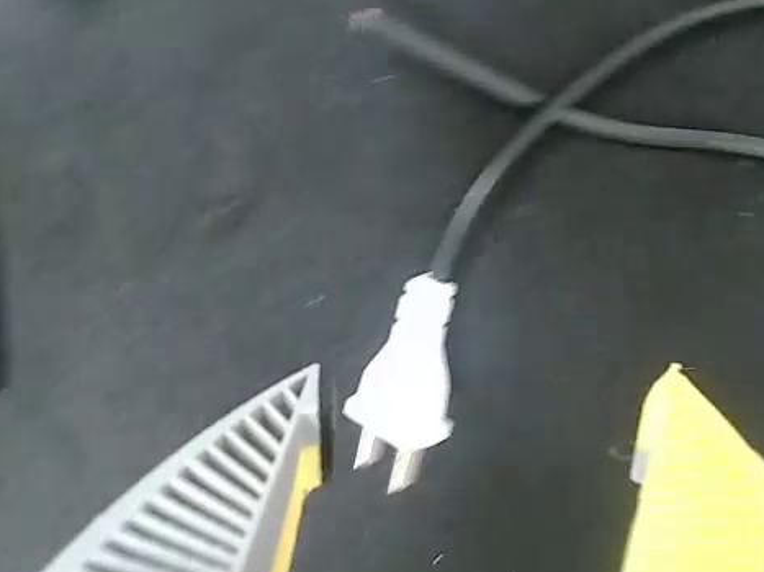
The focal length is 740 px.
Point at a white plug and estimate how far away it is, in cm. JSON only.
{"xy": [399, 401], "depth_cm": 18.7}
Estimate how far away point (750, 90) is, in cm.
18.0
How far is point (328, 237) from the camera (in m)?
0.183
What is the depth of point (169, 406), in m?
0.191
